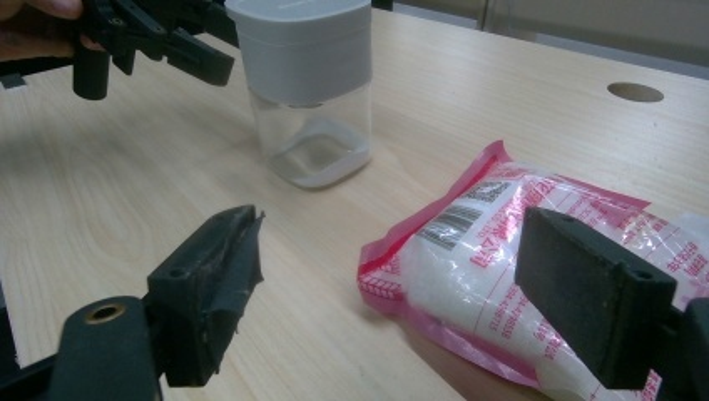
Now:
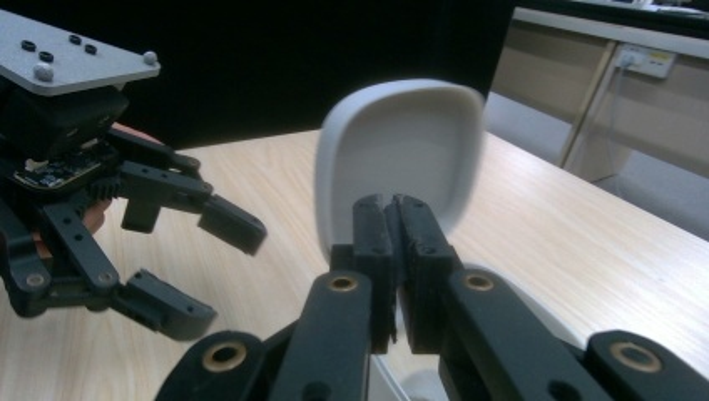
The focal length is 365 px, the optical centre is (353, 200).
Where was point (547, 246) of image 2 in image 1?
[415, 62]
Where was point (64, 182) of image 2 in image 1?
out of view
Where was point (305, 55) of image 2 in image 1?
out of view
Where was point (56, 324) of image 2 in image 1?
[36, 158]
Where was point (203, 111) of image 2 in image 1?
hidden
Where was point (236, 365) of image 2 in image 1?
on the gripper
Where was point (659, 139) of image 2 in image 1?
[548, 16]
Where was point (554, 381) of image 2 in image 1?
on the gripper
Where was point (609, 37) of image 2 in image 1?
out of view
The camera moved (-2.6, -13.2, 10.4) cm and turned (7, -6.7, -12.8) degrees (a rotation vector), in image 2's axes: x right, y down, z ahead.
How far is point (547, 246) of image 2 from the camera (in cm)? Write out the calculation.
Same point in image 1: (415, 62)
Lens distortion: small
Without the rotation = (415, 62) rotated by (-7, 6.7, 12.8) degrees = (481, 129)
Shift in y = 129 - 246 = -117 px
Pixels from centre = 129 - 200 = -71 px
Depth = (focal length * move down - pixels from centre * move ahead) / shift = (365 * (-13.2) - (-71) * 10.4) / (-117) = (-4818 - (-738.4)) / (-117) = -4079.6 / (-117) = 34.9 cm
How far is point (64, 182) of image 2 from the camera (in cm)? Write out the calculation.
Same point in image 1: out of view, so can't triangulate
Estimated depth ~ 16.4 cm
